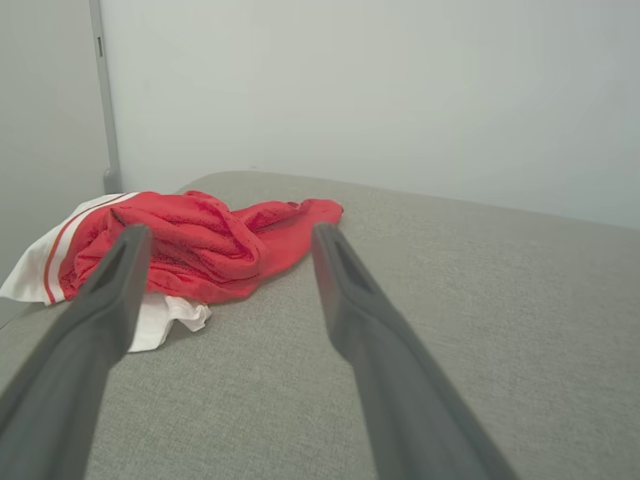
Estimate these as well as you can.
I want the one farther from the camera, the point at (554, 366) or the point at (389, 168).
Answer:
the point at (389, 168)
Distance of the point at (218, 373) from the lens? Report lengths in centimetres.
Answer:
27.2 centimetres
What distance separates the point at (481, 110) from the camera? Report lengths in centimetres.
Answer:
65.8 centimetres
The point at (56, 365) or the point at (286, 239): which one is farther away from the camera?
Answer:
the point at (286, 239)
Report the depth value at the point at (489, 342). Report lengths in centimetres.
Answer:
31.6 centimetres
